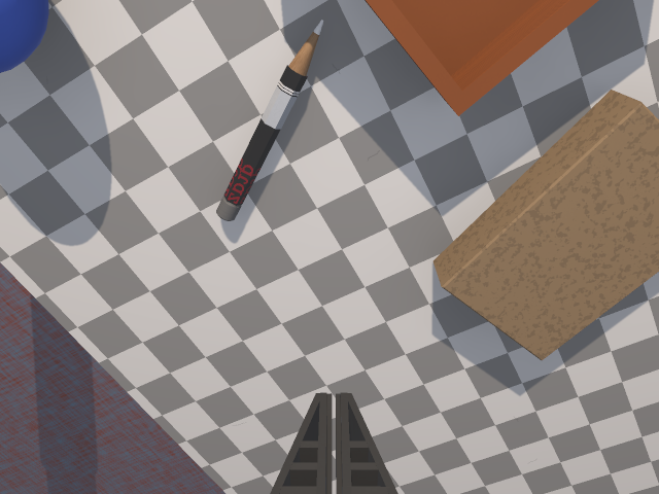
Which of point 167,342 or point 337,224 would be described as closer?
point 337,224

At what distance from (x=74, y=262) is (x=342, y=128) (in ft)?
0.512

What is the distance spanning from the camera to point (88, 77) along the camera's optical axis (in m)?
0.216

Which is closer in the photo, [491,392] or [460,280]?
[460,280]

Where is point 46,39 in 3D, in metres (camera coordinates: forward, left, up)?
(0.209, 0.118, 0.087)

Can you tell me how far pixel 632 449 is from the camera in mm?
317

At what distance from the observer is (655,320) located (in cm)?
27.0

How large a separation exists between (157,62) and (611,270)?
0.722ft

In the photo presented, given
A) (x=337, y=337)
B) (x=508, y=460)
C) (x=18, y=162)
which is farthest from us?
(x=508, y=460)

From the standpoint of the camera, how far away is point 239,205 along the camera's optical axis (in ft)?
0.773

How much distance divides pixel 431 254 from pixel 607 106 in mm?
100

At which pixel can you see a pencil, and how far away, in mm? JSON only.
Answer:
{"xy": [268, 129], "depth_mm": 216}

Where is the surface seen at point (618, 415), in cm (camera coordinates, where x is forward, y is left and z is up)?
(30.4, -17.6, -10.2)

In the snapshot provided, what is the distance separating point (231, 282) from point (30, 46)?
0.445 ft

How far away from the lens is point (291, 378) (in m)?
0.295

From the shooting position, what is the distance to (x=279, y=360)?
0.289 metres

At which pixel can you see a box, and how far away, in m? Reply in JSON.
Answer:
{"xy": [565, 232], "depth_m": 0.217}

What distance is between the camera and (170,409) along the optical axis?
30.9cm

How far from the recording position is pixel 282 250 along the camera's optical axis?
25.4cm
